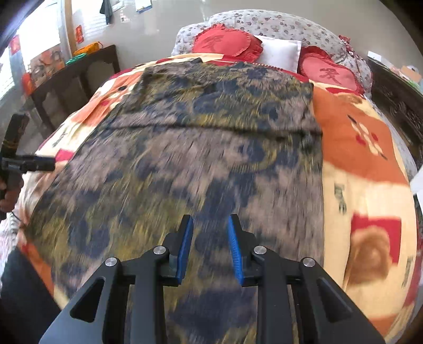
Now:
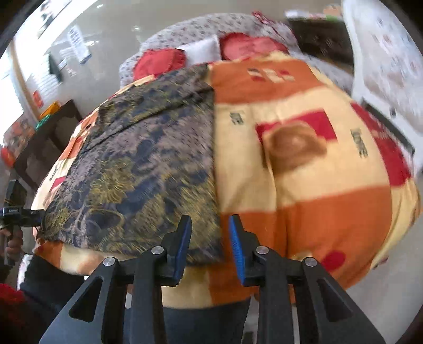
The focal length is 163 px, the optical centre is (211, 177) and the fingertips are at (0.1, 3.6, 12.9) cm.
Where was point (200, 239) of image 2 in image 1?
out of view
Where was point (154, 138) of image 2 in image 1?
[240, 189]
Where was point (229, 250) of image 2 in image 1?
out of view
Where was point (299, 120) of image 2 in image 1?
[382, 226]
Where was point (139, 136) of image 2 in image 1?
[210, 164]
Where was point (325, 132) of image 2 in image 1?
[394, 252]
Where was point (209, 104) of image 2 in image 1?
[319, 162]
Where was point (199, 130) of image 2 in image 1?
[308, 211]
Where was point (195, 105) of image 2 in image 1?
[302, 153]
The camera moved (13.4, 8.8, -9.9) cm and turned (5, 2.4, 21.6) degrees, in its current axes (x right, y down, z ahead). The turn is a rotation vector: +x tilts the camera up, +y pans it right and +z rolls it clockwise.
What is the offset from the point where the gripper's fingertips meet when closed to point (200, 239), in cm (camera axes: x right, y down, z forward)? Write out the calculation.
Same point in image 1: out of view, so can't triangulate
Depth by eye ≈ 13.5 cm
Right of the camera ≈ -0.9 cm
Down from the camera ≈ 5.3 cm
Offset = (right, down, depth) - fingertips = (-0.9, 5.3, 13.5) - (0.1, 3.6, 12.9) = (-1.0, 1.7, 0.6) cm
Would closing now pinch that exact spot? maybe
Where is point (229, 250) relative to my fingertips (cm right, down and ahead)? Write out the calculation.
Same point in image 1: out of view, so can't triangulate
Depth by eye ≈ 13.5 cm
Right of the camera ≈ 1.6 cm
Down from the camera ≈ 6.5 cm
Offset = (right, down, depth) - fingertips = (1.6, 6.5, 13.5) - (0.1, 3.6, 12.9) = (1.5, 2.9, 0.6) cm
Would closing now pinch that exact spot? no
